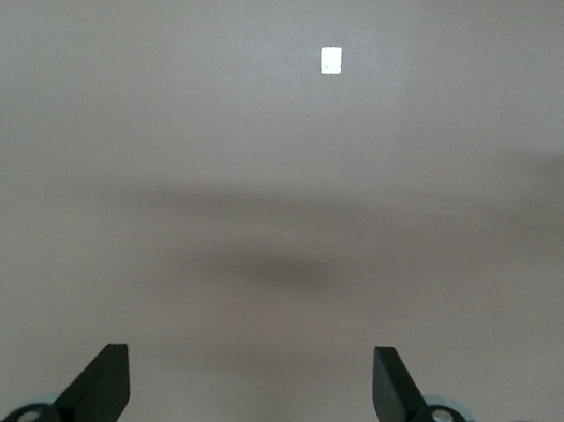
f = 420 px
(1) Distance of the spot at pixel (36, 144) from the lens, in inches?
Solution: In this image, the depth of the spot at pixel (36, 144) is roughly 20.5in.
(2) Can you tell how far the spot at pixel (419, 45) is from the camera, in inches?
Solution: The spot at pixel (419, 45) is at a depth of 19.4in.
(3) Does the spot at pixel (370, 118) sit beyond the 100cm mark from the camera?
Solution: no
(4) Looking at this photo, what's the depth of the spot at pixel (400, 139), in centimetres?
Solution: Looking through the camera, the spot at pixel (400, 139) is about 51.8cm away.
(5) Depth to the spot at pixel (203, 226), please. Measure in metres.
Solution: Relative to the camera, the spot at pixel (203, 226) sits at a depth of 0.546m.
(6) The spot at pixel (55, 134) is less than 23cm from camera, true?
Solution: no
